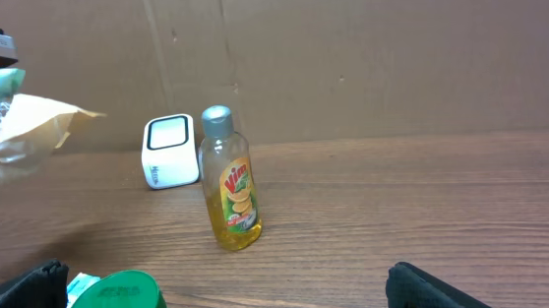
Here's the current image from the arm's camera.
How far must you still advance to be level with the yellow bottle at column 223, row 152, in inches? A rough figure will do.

Approximately 9 inches.

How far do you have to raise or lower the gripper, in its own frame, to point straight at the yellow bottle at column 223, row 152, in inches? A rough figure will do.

2 inches down.

